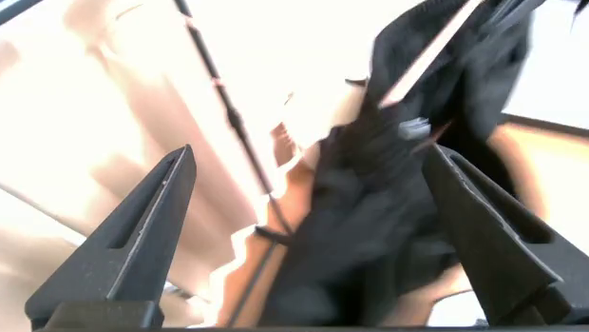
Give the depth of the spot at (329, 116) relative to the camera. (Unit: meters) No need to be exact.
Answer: 1.67 meters
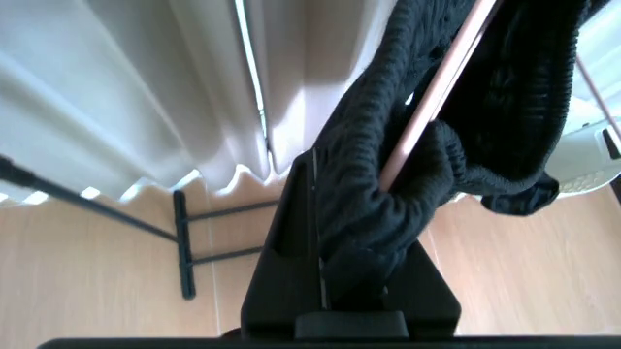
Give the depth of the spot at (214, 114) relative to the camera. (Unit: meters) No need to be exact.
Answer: 0.88 meters
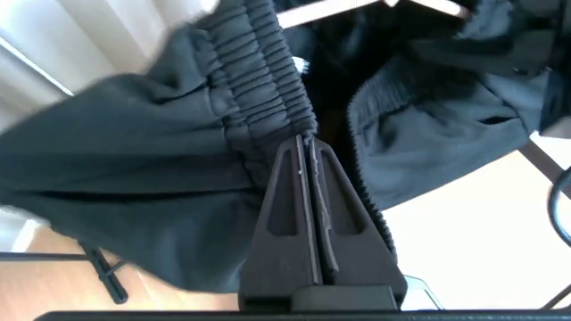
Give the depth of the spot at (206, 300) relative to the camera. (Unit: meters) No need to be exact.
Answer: 1.11 meters
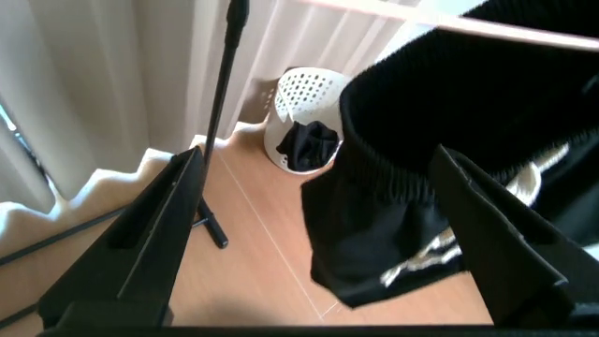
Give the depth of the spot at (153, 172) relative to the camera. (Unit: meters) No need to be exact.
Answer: 1.19 meters
